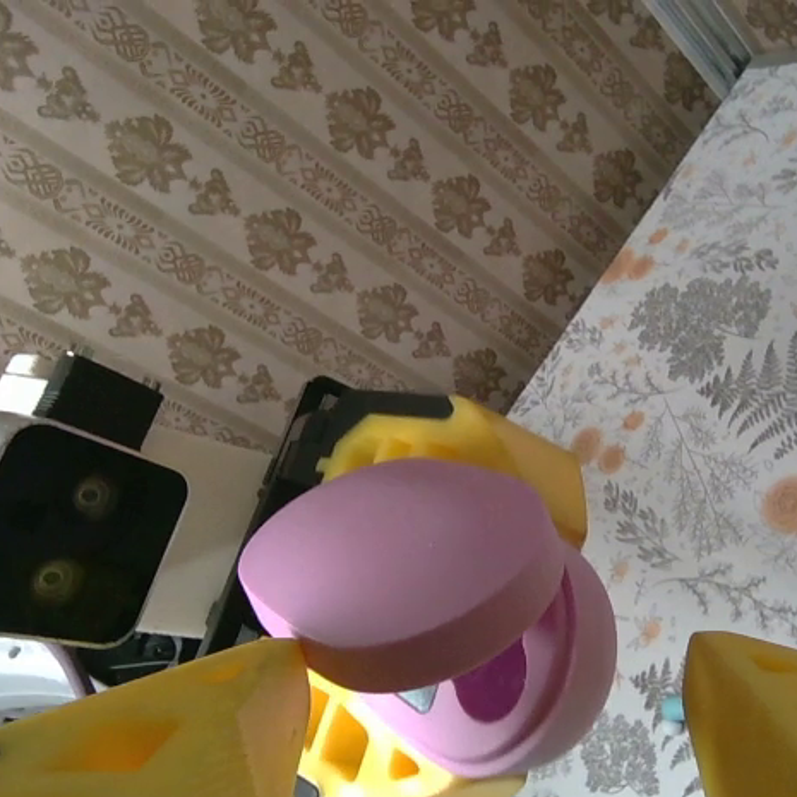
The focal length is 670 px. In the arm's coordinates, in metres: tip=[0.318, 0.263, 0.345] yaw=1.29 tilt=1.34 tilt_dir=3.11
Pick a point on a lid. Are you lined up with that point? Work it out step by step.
Lid: pixel (398, 566)
Where the gripper would land if lowered straight down: (496, 665)
Gap right in the picture ≈ -0.004 m
Gap up in the picture ≈ 0.011 m
Picture right, in the arm's axes = (cos(yaw), sin(yaw)) = (cos(1.29), sin(1.29)) = (0.277, 0.961)
Picture up, in the arm's axes = (-sin(yaw), cos(yaw)) = (-0.961, 0.277)
Move = gap right · picture right + gap up · picture up = -0.004 · (0.277, 0.961) + 0.011 · (-0.961, 0.277) = (-0.012, -0.001) m
Target = tip + move = (0.318, 0.263) + (-0.012, -0.001) = (0.306, 0.262) m
Distance to move = √((-0.012)² + (-0.001)²) = 0.012 m
Lined up (within 0.02 m)? 0.012 < 0.02, so yes
